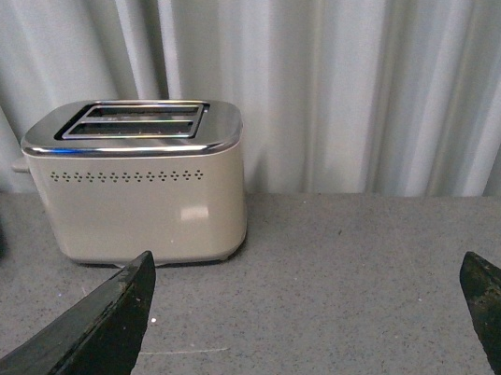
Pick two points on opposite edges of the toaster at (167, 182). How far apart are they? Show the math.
True size ≈ 24.0 cm
Opposite edges: (35, 184), (243, 181)
Apparent size = √((243 − 35)² + (184 − 181)²) = 208 px
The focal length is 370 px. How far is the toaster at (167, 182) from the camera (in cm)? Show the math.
Depth = focal length × true size ÷ apparent size = 370 × 24.0 ÷ 208 = 42.7 cm
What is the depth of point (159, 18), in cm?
55.2
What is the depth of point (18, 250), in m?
0.529
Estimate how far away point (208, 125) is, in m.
0.451
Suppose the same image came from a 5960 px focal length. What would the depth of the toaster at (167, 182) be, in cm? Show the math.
Depth = focal length × true size ÷ apparent size = 5960 × 24.0 ÷ 208 = 687.7 cm
